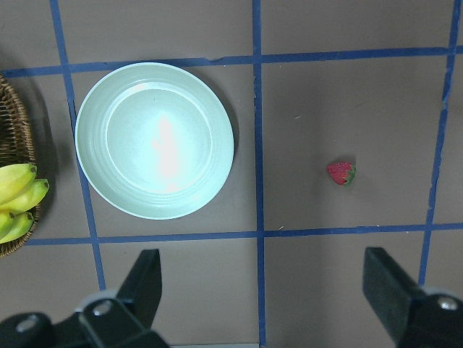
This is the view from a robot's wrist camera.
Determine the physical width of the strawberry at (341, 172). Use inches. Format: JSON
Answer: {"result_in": 1.2}
